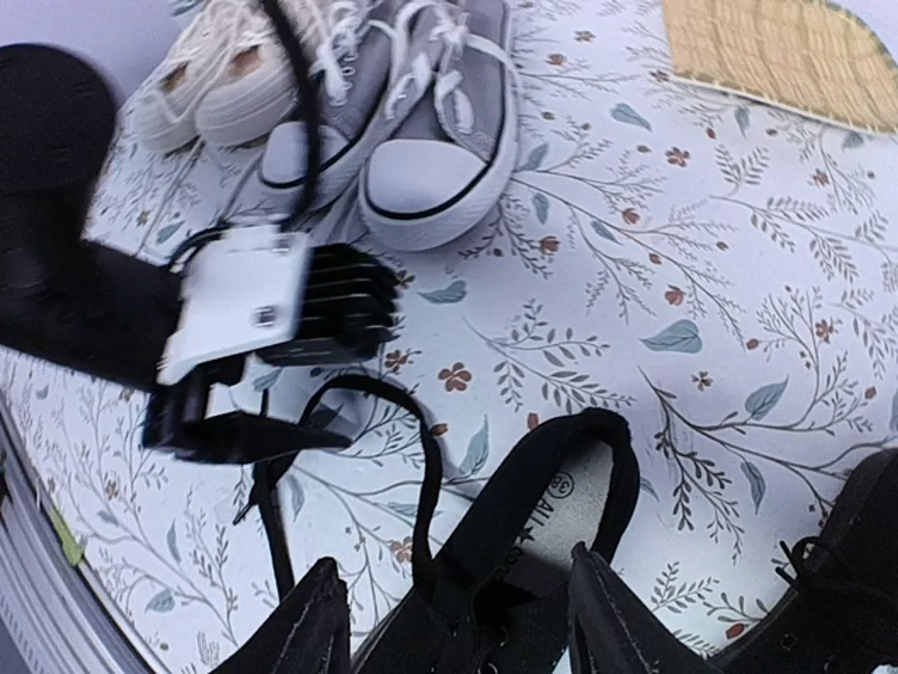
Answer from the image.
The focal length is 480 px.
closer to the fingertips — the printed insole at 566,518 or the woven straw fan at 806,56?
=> the printed insole
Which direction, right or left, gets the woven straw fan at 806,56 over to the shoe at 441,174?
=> left
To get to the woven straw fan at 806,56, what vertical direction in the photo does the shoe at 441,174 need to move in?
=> up
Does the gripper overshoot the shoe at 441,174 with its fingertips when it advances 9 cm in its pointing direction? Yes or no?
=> no
